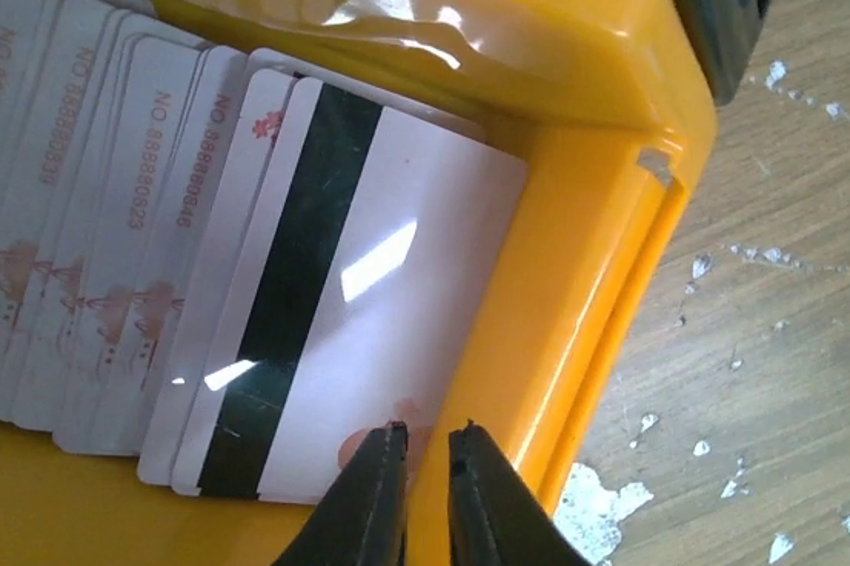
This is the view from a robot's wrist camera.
(1) What distance is the card located at (385, 203) from the camera at? Tell me briefly.
Solution: 0.121 m.
(2) Okay, and how long is the card located at (385, 203)? Tell me briefly.
Solution: I'd guess 0.086 m.
(3) Edge to edge, how wide is the card located at (385, 203)? Tell me briefly.
Solution: Probably around 0.050 m.
